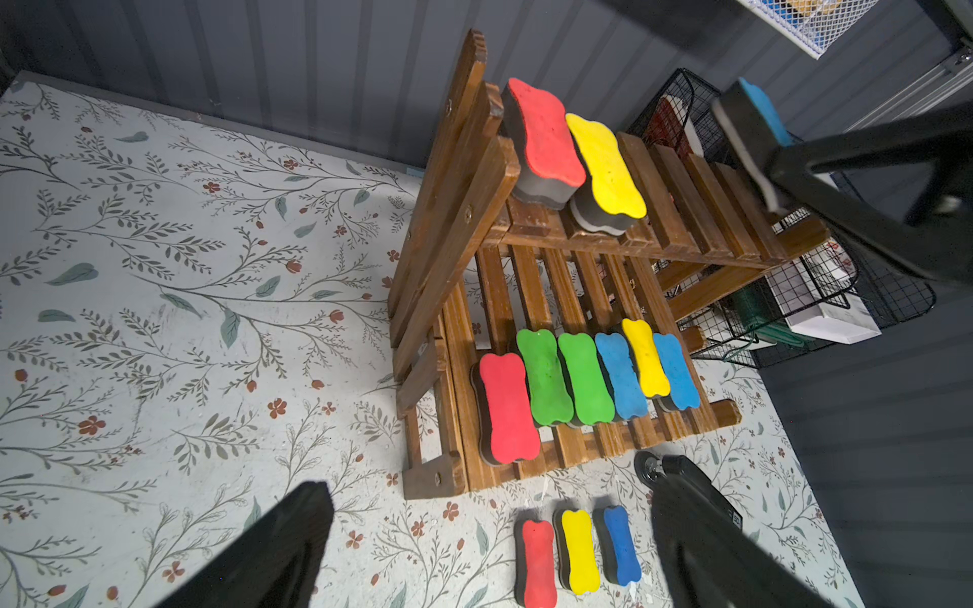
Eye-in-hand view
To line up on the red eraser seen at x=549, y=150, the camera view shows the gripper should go up.
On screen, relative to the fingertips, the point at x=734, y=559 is lower.
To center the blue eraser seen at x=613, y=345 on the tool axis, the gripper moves 4.4 in right and 3.0 in down.
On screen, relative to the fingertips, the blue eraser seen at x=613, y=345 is higher.
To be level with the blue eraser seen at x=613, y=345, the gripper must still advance 7.5 in.
